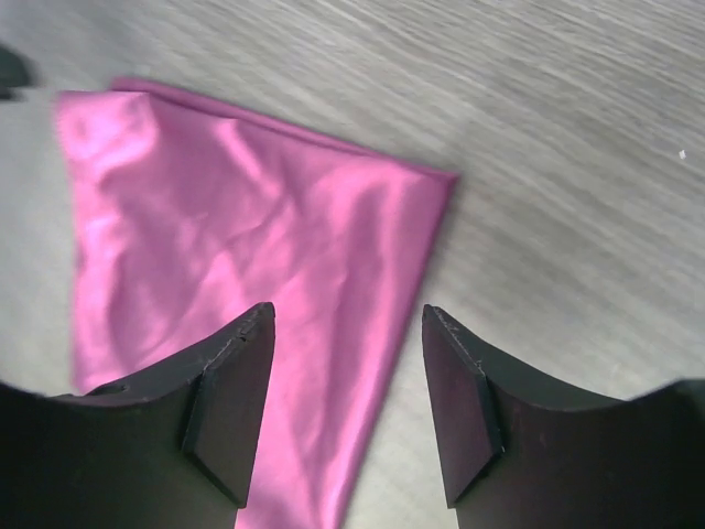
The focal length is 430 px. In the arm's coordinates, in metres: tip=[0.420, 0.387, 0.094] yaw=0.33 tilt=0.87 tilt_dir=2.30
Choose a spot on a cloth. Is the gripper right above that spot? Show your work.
Cloth: pixel (220, 243)
Where the gripper would land: (409, 288)
Error right in the picture ≈ -0.120 m
Error up in the picture ≈ 0.020 m
Picture right, in the arm's axes = (cos(yaw), sin(yaw)) = (cos(0.33), sin(0.33)) = (0.946, 0.324)
Picture up, in the arm's axes = (-sin(yaw), cos(yaw)) = (-0.324, 0.946)
Move = error right · picture right + error up · picture up = -0.120 · (0.946, 0.324) + 0.020 · (-0.324, 0.946) = (-0.120, -0.020) m
Goal = tip + move = (0.420, 0.387) + (-0.120, -0.020) = (0.300, 0.367) m
Length of the move = √((-0.120)² + (-0.020)²) = 0.122 m
Lined up (within 0.02 m)? 0.122 ≥ 0.02, so no
